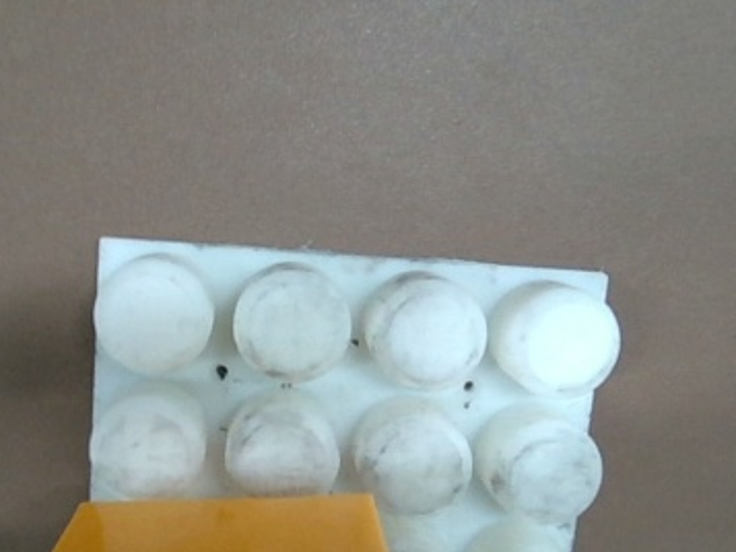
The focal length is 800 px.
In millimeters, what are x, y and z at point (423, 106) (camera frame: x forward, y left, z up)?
(200, -13, 41)

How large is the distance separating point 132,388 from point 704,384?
0.483 ft

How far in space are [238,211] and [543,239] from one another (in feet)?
0.253

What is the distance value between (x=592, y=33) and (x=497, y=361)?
0.273ft

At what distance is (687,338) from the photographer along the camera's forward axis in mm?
217

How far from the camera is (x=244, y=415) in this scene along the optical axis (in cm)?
18.4

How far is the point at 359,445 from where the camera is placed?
0.191m

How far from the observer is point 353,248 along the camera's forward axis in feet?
0.663

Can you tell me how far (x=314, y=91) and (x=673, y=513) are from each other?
0.147 m

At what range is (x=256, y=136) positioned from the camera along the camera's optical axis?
0.194m

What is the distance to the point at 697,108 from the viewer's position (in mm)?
210

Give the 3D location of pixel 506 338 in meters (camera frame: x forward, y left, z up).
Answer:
(0.191, -0.032, -0.015)

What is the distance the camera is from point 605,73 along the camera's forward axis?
0.205 meters

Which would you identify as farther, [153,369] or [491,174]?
[491,174]

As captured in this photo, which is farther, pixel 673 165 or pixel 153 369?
pixel 673 165

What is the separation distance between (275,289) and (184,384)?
3.7 centimetres

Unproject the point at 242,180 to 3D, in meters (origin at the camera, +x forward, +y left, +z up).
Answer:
(0.195, 0.031, 0.023)

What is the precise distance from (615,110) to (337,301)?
8.6cm

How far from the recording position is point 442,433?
0.619ft

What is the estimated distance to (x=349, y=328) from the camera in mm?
183
